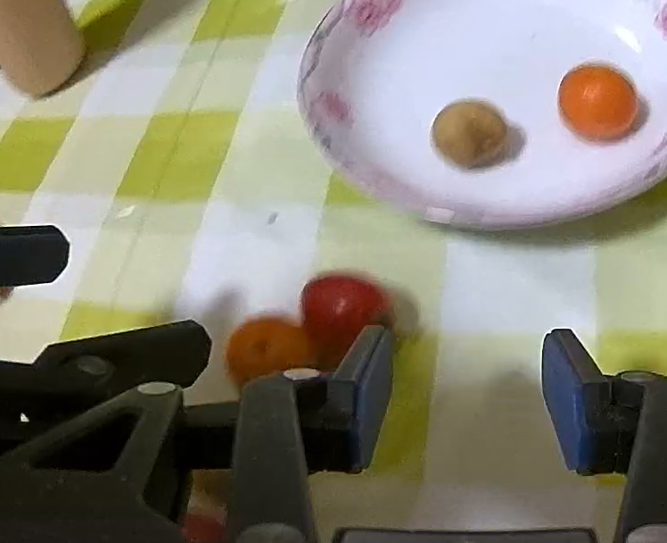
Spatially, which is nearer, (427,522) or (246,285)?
(427,522)

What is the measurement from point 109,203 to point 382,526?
7.92 inches

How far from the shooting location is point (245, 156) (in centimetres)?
31.0

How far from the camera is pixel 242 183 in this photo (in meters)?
0.301

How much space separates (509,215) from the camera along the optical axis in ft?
0.720

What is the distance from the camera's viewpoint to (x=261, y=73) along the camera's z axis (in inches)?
13.31

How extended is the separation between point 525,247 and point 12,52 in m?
0.307

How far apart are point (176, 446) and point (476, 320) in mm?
164

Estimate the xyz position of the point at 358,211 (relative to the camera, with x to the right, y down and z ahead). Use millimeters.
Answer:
(11, -25, 277)

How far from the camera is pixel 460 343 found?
0.769 feet

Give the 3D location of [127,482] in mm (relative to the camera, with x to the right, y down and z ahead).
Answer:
(-24, 24, 71)

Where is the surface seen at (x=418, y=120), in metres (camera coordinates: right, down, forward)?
(0.037, -0.066, 0.284)

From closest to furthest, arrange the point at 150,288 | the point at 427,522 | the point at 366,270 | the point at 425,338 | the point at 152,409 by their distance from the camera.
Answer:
the point at 152,409 < the point at 427,522 < the point at 425,338 < the point at 366,270 < the point at 150,288

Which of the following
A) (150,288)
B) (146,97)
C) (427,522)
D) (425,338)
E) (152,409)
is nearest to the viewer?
(152,409)

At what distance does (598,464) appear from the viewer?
0.315 ft

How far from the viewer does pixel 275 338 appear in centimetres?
22.9

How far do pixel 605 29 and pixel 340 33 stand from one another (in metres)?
0.126

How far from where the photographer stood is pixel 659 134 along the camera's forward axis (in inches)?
9.32

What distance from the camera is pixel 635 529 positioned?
0.059 m

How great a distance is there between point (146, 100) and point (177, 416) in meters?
0.294

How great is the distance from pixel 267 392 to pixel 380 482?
5.20 inches

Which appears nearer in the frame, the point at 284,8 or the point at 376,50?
the point at 376,50

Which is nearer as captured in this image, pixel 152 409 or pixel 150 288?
pixel 152 409
